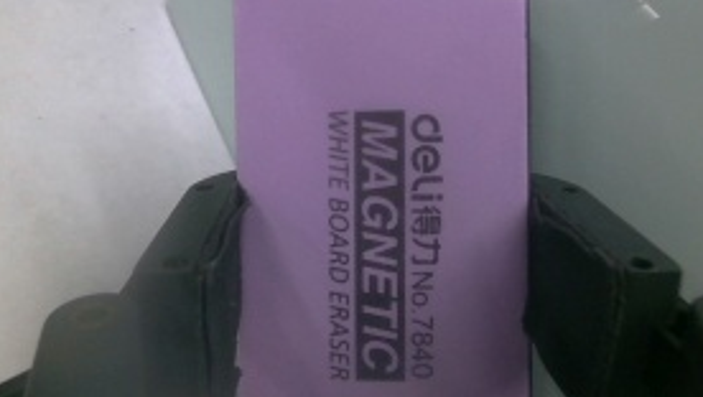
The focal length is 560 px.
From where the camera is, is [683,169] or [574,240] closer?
[574,240]

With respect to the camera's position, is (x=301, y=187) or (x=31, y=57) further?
(x=31, y=57)

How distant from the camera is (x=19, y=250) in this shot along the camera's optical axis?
0.486 feet

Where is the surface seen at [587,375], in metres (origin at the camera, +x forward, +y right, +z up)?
(0.071, 0.029, -0.022)

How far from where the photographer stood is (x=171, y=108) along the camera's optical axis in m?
0.19

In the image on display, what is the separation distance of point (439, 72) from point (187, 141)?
0.395ft

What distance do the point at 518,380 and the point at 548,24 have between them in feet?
0.22

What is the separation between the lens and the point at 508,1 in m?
0.08

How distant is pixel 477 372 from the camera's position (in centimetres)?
8.2

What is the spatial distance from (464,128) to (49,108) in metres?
0.15

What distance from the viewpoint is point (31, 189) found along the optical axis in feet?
0.52

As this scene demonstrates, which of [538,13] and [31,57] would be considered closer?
[538,13]

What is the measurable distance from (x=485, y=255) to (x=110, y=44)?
0.547 feet

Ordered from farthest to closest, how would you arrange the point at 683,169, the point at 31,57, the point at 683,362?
1. the point at 31,57
2. the point at 683,169
3. the point at 683,362

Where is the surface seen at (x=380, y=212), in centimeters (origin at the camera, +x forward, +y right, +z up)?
(8.3, 0.4, -0.2)

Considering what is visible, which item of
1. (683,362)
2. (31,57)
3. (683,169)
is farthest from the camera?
(31,57)

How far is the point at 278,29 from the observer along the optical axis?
0.08m

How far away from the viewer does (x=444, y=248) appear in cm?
8.2

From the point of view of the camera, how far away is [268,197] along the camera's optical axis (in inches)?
3.34

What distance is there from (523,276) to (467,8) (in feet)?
0.13

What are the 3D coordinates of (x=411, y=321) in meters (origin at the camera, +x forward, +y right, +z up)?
(0.083, 0.009, -0.018)

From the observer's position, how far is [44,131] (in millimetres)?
169

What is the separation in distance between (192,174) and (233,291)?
10.4 centimetres
